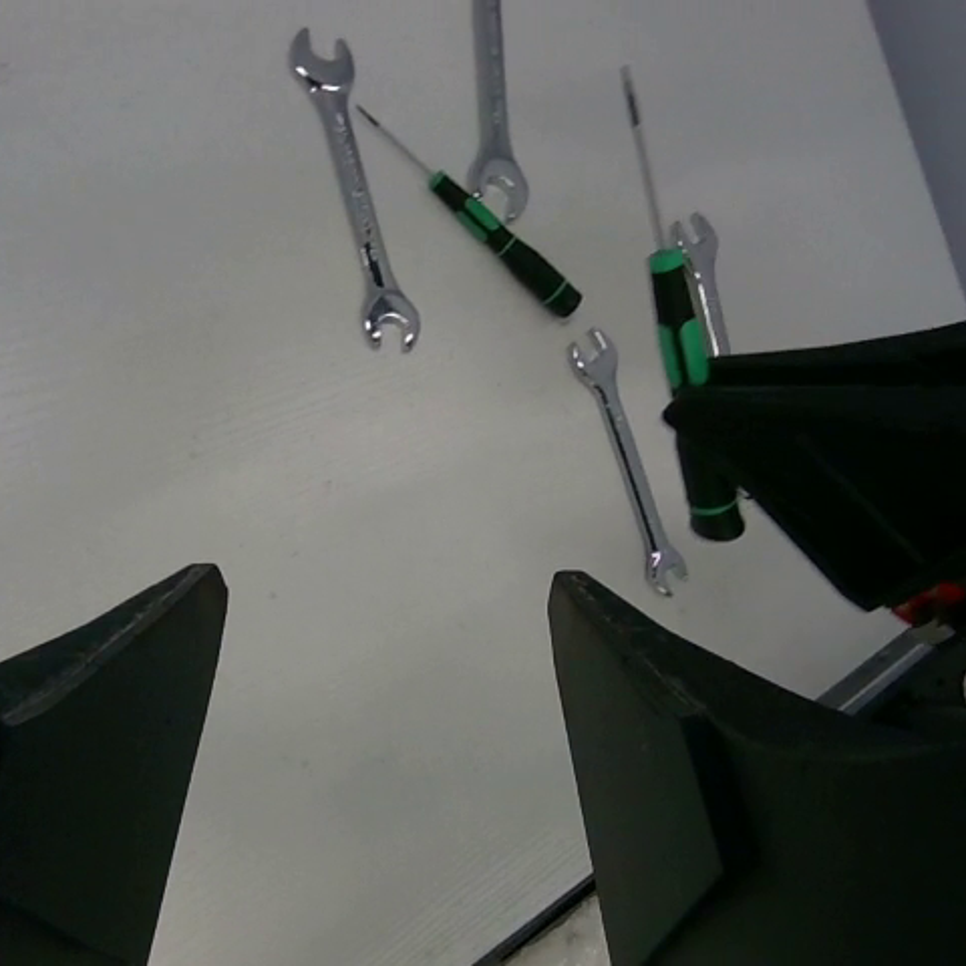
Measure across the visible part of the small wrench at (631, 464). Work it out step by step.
Real size ≈ 12.5 cm
Edge pixels: (593, 355), (670, 574)
Size in the image = √((670 − 593)² + (574 − 355)²) = 232 px
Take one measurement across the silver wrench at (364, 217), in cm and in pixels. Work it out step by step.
Real size ≈ 13.1 cm
Edge pixels: (320, 57), (394, 325)
Size in the image = √((394 − 320)² + (325 − 57)²) = 278 px
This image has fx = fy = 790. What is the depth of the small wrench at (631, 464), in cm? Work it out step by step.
Distance = focal length × real size / size in the image = 790 × 12.5 / 232 = 42.6 cm
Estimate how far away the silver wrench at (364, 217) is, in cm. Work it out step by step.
Distance = focal length × real size / size in the image = 790 × 13.1 / 278 = 37.2 cm
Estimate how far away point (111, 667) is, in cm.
9.6
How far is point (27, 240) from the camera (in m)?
0.305
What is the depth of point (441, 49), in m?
0.401
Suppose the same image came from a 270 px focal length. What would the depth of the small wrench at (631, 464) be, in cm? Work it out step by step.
Distance = focal length × real size / size in the image = 270 × 12.5 / 232 = 14.5 cm
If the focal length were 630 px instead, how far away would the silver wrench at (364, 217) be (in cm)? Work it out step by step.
Distance = focal length × real size / size in the image = 630 × 13.1 / 278 = 29.7 cm
